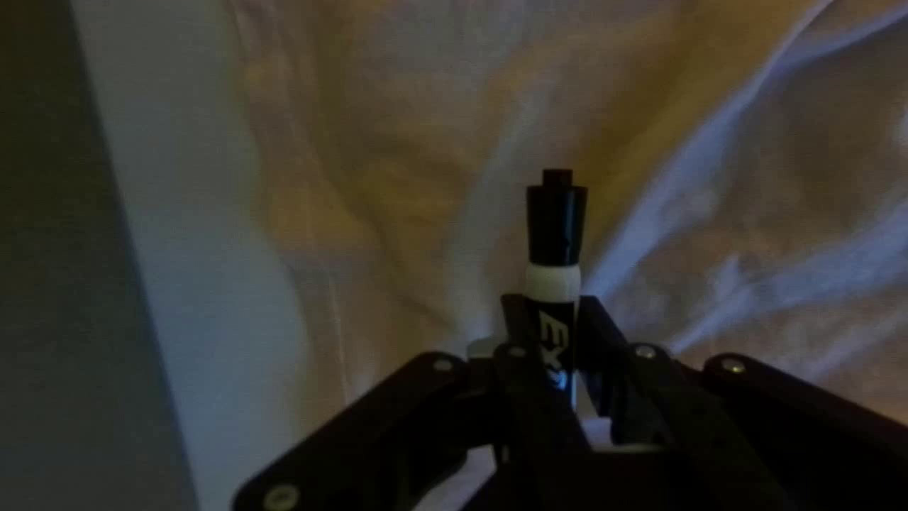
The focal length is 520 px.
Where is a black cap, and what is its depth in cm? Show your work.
Pixel: (556, 199)
Edge pixels: (556, 169), (556, 265)
Size in the image = 265 - 169 = 96 px
Physical size ~ 2.8 cm
Depth = focal length * physical size / size in the image = 520 * 2.8 / 96 = 15.2 cm
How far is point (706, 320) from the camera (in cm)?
18.4
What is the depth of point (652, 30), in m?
0.161
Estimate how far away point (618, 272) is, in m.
0.190
